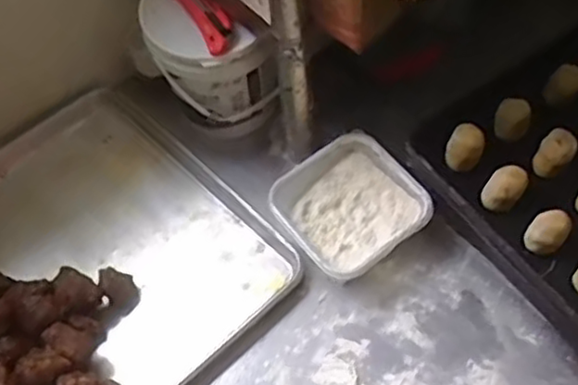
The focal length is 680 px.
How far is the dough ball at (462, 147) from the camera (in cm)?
81.6
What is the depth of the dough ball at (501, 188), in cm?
79.2
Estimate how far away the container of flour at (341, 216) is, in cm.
84.4
